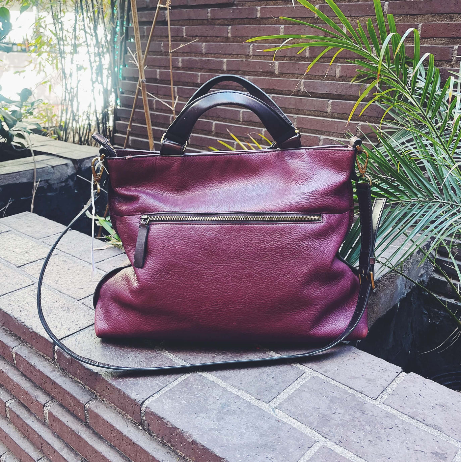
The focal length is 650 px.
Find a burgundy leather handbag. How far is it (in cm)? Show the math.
Location: (234, 239)
Edges: (45, 259), (378, 222)
Span in the image = √((378 − 45)² + (259 − 222)²) = 335 px
True span ≈ 45.7 cm
Depth = focal length × true span / span in the image = 650 × 45.7 / 335 = 88.7 cm
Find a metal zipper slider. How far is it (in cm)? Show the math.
Location: (141, 242)
Edges: (137, 267), (146, 215)
Span in the image = √((146 − 137)² + (267 − 215)²) = 53 px
True span ≈ 7.2 cm
Depth = focal length × true span / span in the image = 650 × 7.2 / 53 = 88.3 cm
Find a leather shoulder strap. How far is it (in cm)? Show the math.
Location: (352, 323)
Edges: (59, 346), (372, 262)
Span in the image = √((372 − 59)² + (346 − 262)²) = 324 px
True span ≈ 45.8 cm
Depth = focal length × true span / span in the image = 650 × 45.8 / 324 = 91.9 cm
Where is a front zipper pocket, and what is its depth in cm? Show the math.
Location: (213, 221)
Edges: (138, 232), (319, 214)
Span in the image = √((319 − 138)² + (232 − 214)²) = 182 px
True span ≈ 24.6 cm
Depth = focal length × true span / span in the image = 650 × 24.6 / 182 = 87.9 cm
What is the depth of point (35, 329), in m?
0.986
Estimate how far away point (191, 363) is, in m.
0.884
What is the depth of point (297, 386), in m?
0.851
